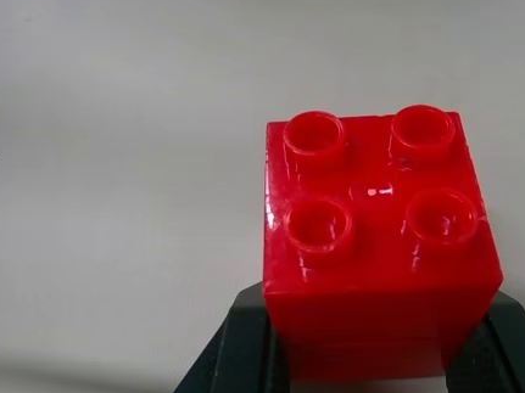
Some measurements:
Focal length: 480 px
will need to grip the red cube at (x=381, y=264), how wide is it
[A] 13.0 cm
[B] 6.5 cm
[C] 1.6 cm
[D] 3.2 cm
D
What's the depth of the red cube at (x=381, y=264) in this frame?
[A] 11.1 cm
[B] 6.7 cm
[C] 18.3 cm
B
